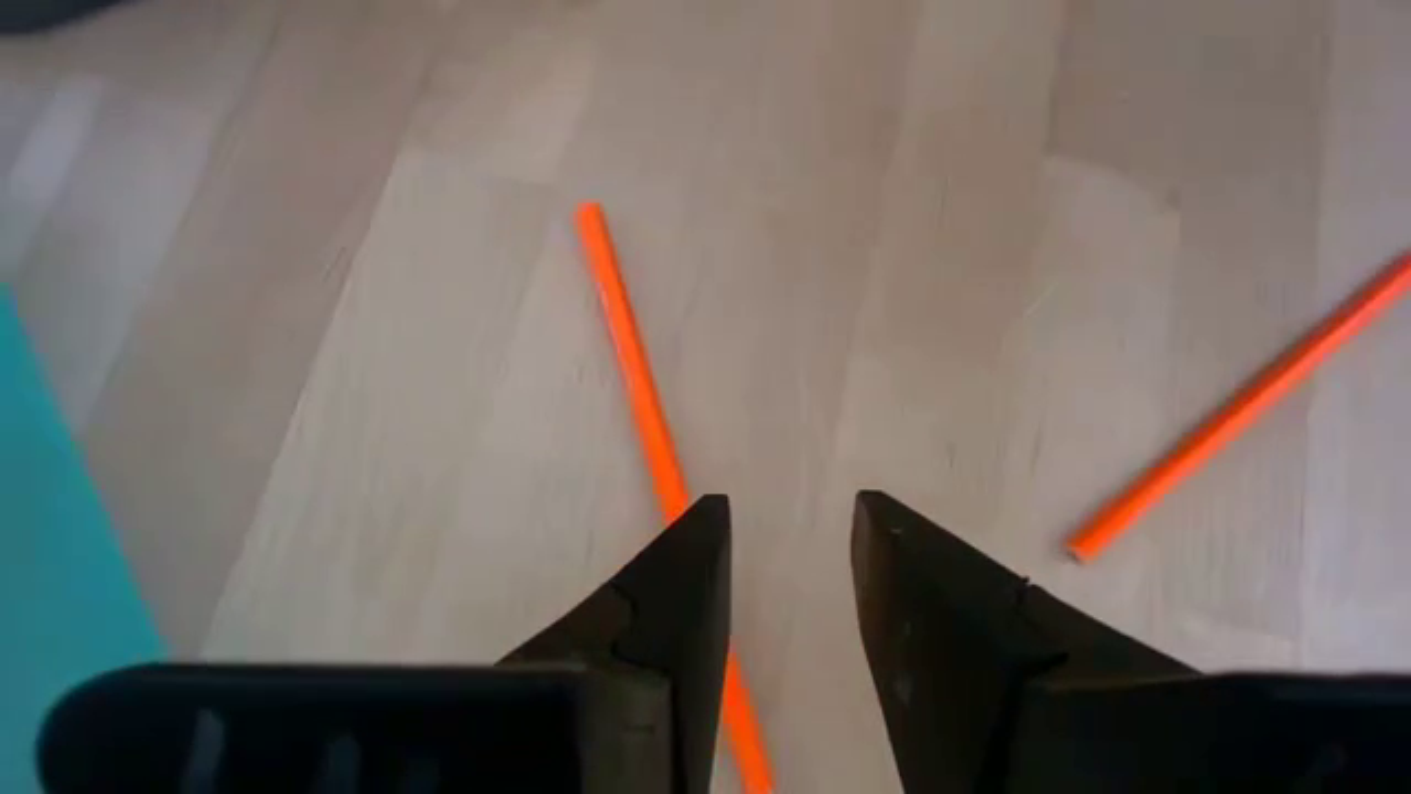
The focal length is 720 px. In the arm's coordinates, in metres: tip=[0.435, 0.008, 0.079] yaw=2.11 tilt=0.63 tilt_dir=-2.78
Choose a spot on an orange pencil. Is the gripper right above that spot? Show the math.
Orange pencil: at (1363, 307)
Going straight down, the gripper lands at: (713, 562)
Gap right in the image ≈ 0.211 m
Gap up in the image ≈ 0.080 m
Image right, in the arm's axes = (cos(yaw), sin(yaw)) = (cos(2.11), sin(2.11)) = (-0.513, 0.858)
Image up, in the arm's axes = (-sin(yaw), cos(yaw)) = (-0.858, -0.513)
Move = gap right · image right + gap up · image up = 0.211 · (-0.513, 0.858) + 0.080 · (-0.858, -0.513) = (-0.177, 0.140) m
Target = tip + move = (0.435, 0.008) + (-0.177, 0.140) = (0.258, 0.148) m
Distance to move = √((-0.177)² + 0.140²) = 0.226 m
Lined up (within 0.02 m)? 0.226 ≥ 0.02, so no
